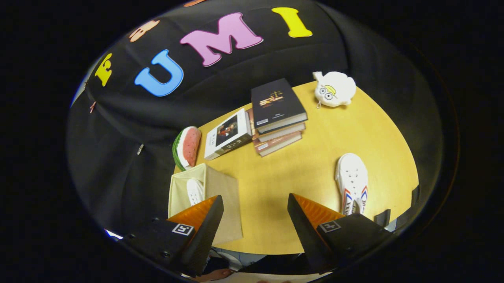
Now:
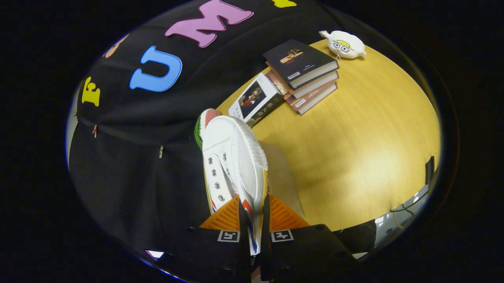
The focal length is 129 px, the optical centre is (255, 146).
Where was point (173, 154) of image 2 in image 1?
[150, 155]
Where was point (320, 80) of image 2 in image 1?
[286, 129]
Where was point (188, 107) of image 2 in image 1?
[177, 117]
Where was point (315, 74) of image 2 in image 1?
[282, 123]
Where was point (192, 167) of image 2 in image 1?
[163, 172]
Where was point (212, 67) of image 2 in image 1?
[208, 88]
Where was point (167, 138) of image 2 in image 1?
[149, 139]
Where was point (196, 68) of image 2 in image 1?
[194, 85]
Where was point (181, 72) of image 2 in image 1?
[179, 84]
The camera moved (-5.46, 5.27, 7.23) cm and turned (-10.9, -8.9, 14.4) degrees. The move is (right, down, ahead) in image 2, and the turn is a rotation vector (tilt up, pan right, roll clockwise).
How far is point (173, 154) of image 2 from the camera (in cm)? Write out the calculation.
Match in image 1: (150, 155)
Lens distortion: too large to triangulate
Estimated depth ≈ 100.0 cm
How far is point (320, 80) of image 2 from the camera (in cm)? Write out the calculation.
Match in image 1: (286, 129)
Lens distortion: too large to triangulate
Estimated depth ≈ 29.0 cm
